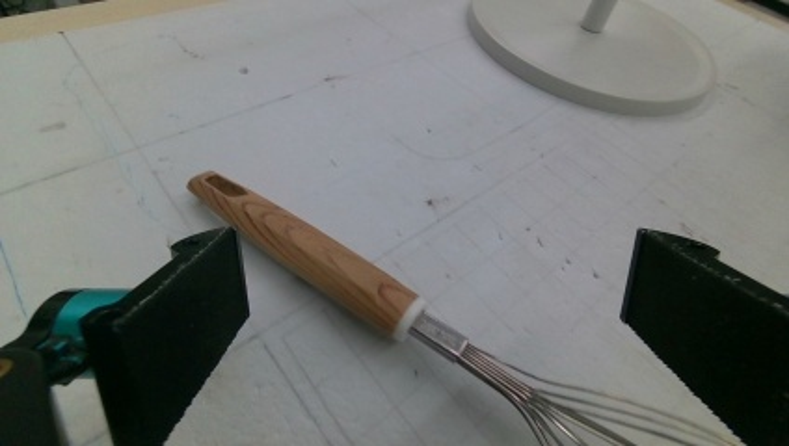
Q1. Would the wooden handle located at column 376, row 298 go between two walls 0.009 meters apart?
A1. no

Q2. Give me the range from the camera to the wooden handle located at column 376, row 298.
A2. 15.0 centimeters or so.

